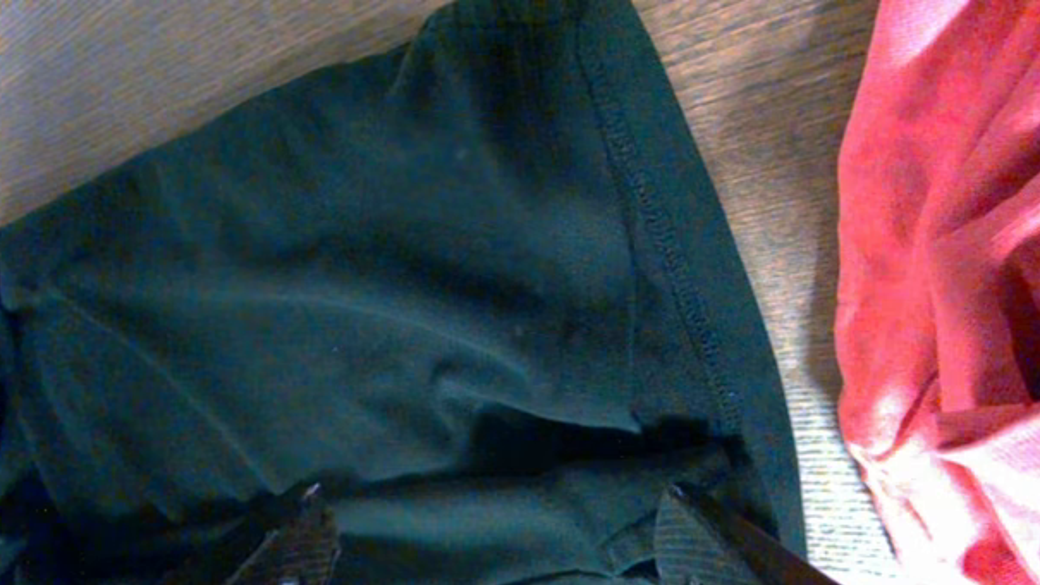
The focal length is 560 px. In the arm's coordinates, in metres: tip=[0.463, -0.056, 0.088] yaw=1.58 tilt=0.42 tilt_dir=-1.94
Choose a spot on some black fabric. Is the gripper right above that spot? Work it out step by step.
Black fabric: at (391, 298)
Where the gripper would land: (604, 346)
Gap right in the picture: about -0.075 m
Gap up in the picture: about 0.009 m
Picture right, in the arm's axes = (cos(yaw), sin(yaw)) = (cos(1.58), sin(1.58)) = (-0.009, 1.000)
Picture up, in the arm's axes = (-sin(yaw), cos(yaw)) = (-1.000, -0.009)
Move = gap right * picture right + gap up * picture up = -0.075 * (-0.009, 1.000) + 0.009 * (-1.000, -0.009) = (-0.008, -0.075) m
Target = tip + move = (0.463, -0.056) + (-0.008, -0.075) = (0.455, -0.131) m
Distance to move = sqrt((-0.008)^2 + (-0.075)^2) = 0.075 m
Lined up (within 0.02 m)? 0.075 >= 0.02, so no
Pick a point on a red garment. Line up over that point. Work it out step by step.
Red garment: at (941, 312)
Where the gripper would land: (604, 346)
Gap right in the picture: about 0.070 m
Gap up in the picture: about 0.031 m
Picture right, in the arm's axes = (cos(yaw), sin(yaw)) = (cos(1.58), sin(1.58)) = (-0.009, 1.000)
Picture up, in the arm's axes = (-sin(yaw), cos(yaw)) = (-1.000, -0.009)
Move = gap right * picture right + gap up * picture up = 0.070 * (-0.009, 1.000) + 0.031 * (-1.000, -0.009) = (-0.032, 0.070) m
Target = tip + move = (0.463, -0.056) + (-0.032, 0.070) = (0.431, 0.014) m
Distance to move = sqrt((-0.032)^2 + 0.070^2) = 0.077 m
Lined up to begin with (within 0.02 m)? 0.077 >= 0.02, so no
